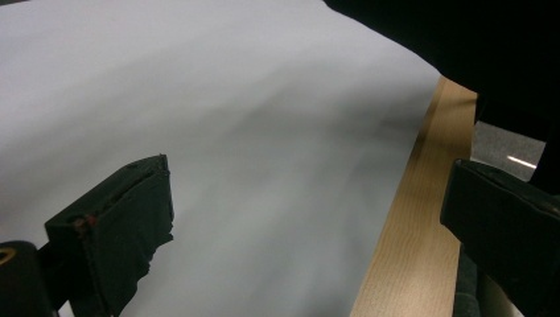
What's the range from the camera to the surface at (519, 227)?
Answer:
6.9 centimeters.
the depth at the surface at (106, 21)?
Answer:
34.5 centimeters.
Find out if the surface at (311, 61) is farther than 51 centimeters from the camera
Answer:
No.
Find the depth of the surface at (453, 189).
Answer:
8.8 centimeters.
How far do you reckon the surface at (141, 222) is from the surface at (311, 61)?
Answer:
28.2 centimeters.
